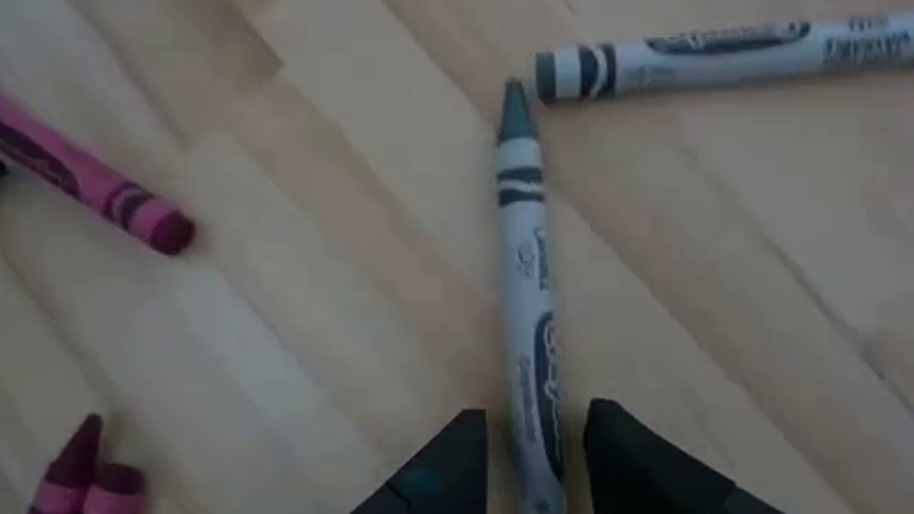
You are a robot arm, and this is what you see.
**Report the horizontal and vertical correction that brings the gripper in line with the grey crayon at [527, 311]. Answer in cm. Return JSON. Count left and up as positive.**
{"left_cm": 0.2, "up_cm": 2.2}

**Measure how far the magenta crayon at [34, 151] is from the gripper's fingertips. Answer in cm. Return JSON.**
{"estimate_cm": 10.8}

